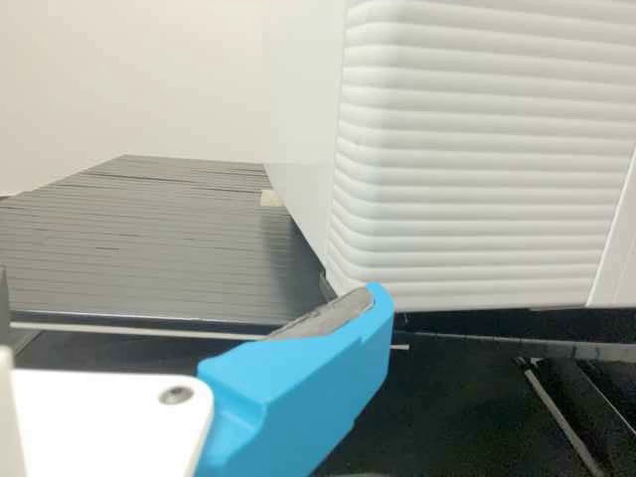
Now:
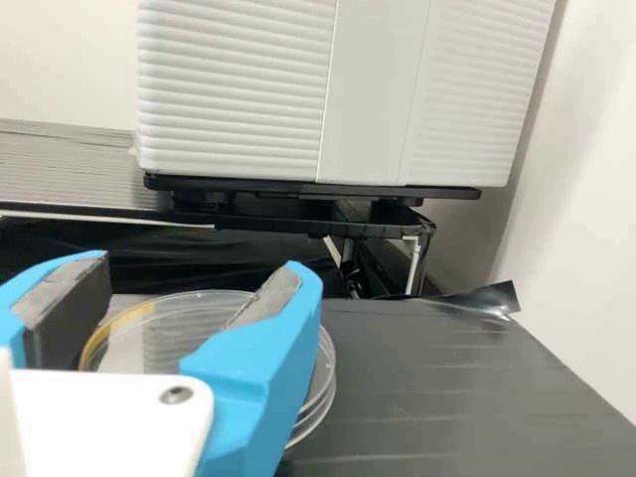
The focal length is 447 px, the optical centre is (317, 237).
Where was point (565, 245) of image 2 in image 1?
out of view
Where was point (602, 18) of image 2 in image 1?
out of view
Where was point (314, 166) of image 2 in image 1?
[586, 292]
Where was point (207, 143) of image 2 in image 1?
[438, 269]
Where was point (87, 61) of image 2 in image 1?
[203, 92]
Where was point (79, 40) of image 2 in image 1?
[195, 70]
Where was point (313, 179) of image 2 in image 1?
[582, 304]
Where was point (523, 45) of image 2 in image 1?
out of view
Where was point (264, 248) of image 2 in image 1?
hidden
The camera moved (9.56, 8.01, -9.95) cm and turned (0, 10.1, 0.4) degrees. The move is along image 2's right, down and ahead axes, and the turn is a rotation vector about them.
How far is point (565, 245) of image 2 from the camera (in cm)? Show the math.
In image 1: out of view, so can't triangulate
Depth ~ 37.4 cm
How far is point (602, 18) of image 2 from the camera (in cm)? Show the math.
In image 1: out of view, so can't triangulate
Depth ~ 33.7 cm
